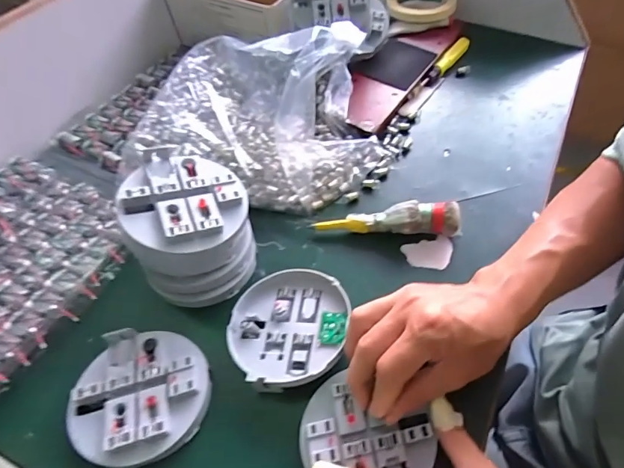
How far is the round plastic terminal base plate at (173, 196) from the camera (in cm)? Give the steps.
Edges: (115, 196), (247, 196)
True size parallel to the image plane ≈ 11.3 cm
Size in the image = 247 - 115 = 132 px
Focal length ≈ 420 px
Depth = focal length * true size / size in the image = 420 * 11.3 / 132 = 36.0 cm
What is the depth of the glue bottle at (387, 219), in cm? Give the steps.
Edges: (313, 223), (460, 228)
True size parallel to the image plane ≈ 15.3 cm
Size in the image = sqrt((460 - 313)^2 + (228 - 223)^2) = 147 px
Depth = focal length * true size / size in the image = 420 * 15.3 / 147 = 43.7 cm
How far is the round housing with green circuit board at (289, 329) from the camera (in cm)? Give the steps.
Edges: (226, 329), (344, 329)
True size parallel to the image plane ≈ 10.5 cm
Size in the image = 344 - 226 = 118 px
Depth = focal length * true size / size in the image = 420 * 10.5 / 118 = 37.4 cm
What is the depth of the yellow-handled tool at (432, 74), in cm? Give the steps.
Edges: (465, 37), (403, 116)
True size parallel to the image plane ≈ 14.4 cm
Size in the image = sqrt((465 - 403)^2 + (116 - 37)^2) = 100 px
Depth = focal length * true size / size in the image = 420 * 14.4 / 100 = 60.5 cm
